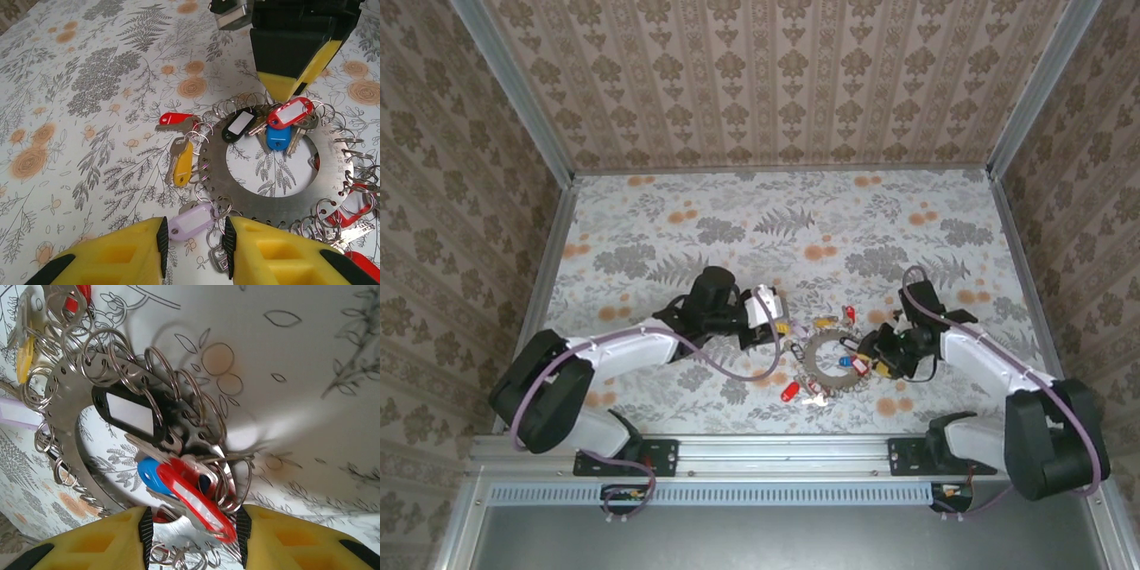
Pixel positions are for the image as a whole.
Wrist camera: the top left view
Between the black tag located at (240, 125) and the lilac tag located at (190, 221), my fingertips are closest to the lilac tag.
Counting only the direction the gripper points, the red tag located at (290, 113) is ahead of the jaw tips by 159 mm.
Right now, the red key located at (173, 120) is 192 mm from the gripper tips.
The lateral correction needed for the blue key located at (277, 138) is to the right.
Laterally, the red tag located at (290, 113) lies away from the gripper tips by 99 mm right.
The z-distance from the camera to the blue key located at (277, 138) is 231 mm.
